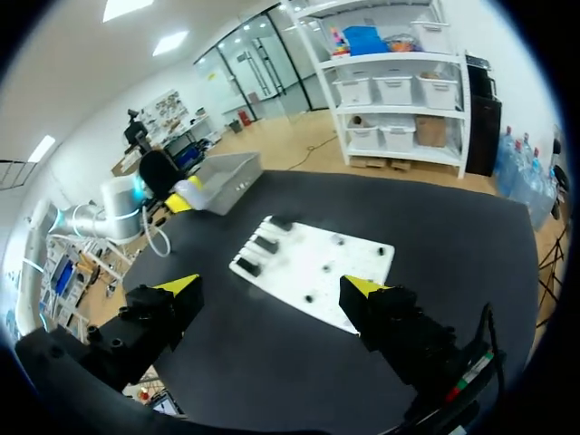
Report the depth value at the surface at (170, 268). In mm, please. 486mm
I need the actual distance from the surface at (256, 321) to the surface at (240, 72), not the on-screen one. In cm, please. 468.4cm
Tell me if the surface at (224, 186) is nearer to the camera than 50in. yes
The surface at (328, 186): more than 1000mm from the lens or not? no
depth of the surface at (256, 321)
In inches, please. 11.7in
